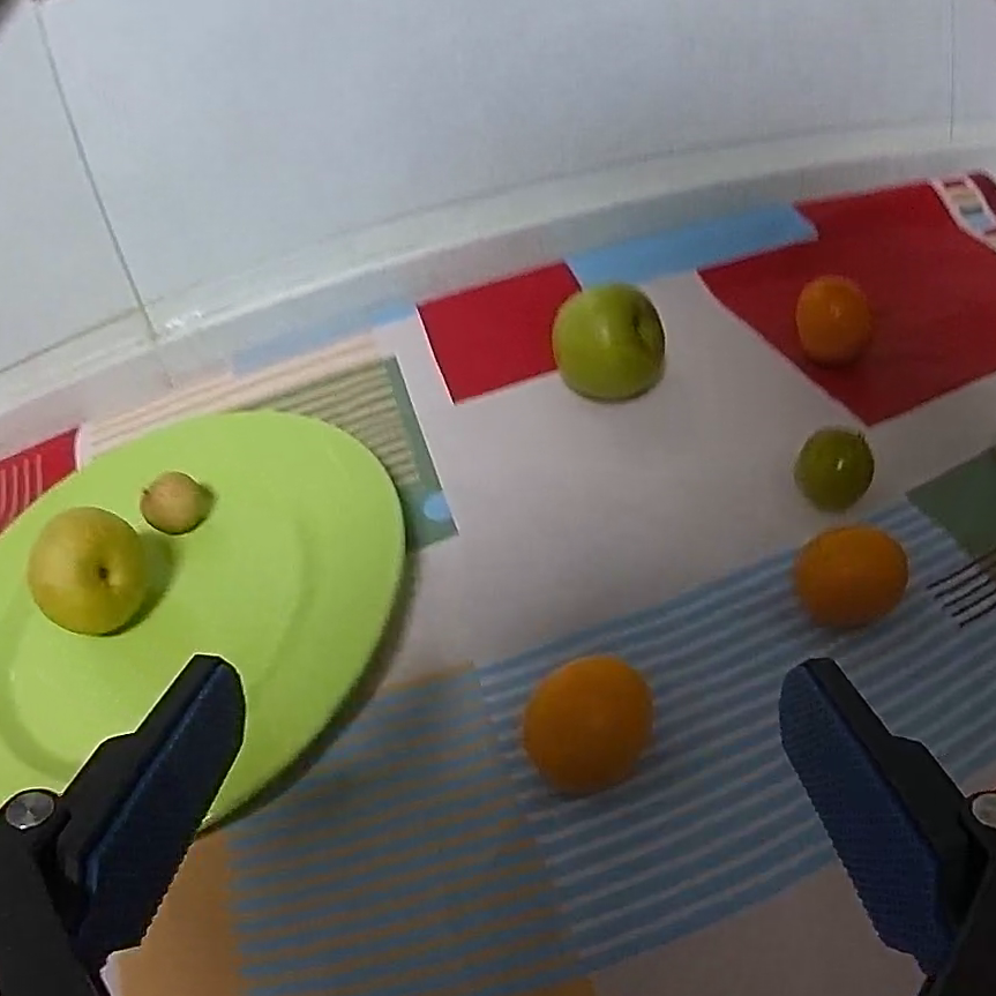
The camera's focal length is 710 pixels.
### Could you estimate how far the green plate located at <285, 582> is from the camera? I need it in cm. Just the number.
24.8

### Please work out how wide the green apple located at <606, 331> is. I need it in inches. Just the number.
1.9

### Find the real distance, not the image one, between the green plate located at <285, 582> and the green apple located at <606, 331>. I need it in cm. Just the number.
16.0

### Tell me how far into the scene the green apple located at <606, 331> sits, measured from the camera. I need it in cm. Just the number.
28.6

